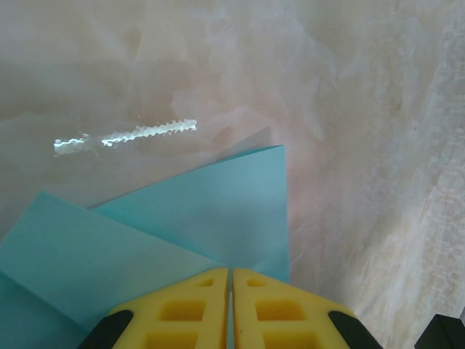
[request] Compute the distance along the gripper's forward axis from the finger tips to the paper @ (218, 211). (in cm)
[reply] roughly 0.6cm
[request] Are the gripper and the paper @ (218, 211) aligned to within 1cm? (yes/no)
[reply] no
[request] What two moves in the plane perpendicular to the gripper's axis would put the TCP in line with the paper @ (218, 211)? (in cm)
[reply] 0.4cm left, 2.3cm up
